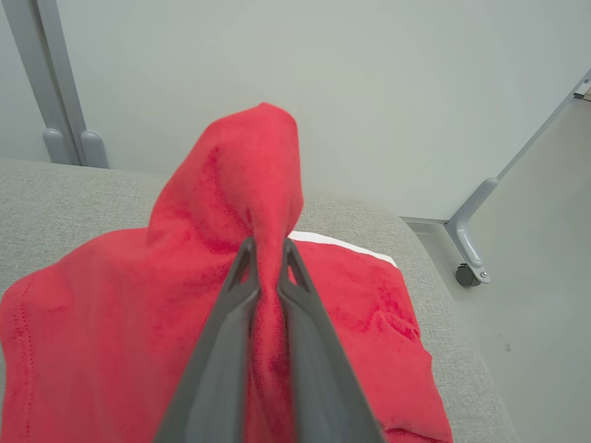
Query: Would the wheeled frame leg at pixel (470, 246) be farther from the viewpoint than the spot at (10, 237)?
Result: yep
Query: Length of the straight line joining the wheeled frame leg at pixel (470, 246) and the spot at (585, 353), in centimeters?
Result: 40.6 cm
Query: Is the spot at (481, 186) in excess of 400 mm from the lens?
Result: yep
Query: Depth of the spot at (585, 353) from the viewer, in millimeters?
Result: 873 mm
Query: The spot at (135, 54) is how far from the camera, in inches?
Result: 18.4 in
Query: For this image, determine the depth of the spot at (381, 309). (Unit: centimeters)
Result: 26.6 cm
